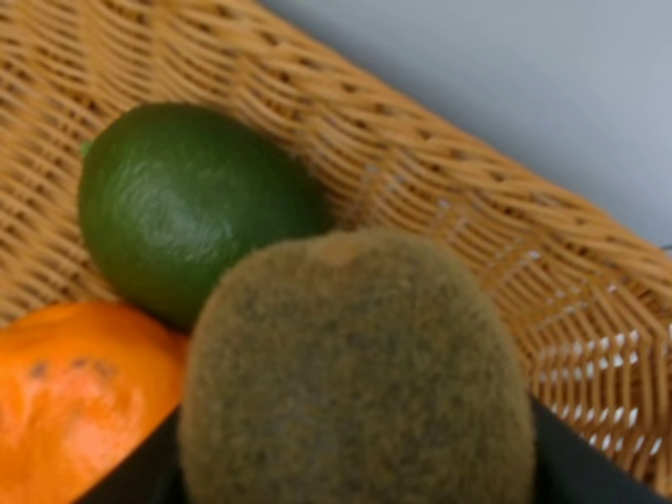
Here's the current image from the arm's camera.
how far away is the surface at [653, 167] from the camera in this shot
Reply in plain English. Answer: Estimated at 19.7 centimetres.
What is the distance between the camera and the surface at [361, 119]? Reply in plain English. Answer: Around 16.8 centimetres.
Tell me the distance from the viewpoint to the surface at [221, 23]. Reply in plain English. Answer: 16.4 centimetres, roughly.
is the surface at [259, 161] nearer to camera compared to the surface at [660, 411]
(yes/no) Answer: yes
Estimate the true distance between the surface at [221, 23] and the surface at [653, 167]. Reply in plain English. Answer: 13.6 centimetres or so.
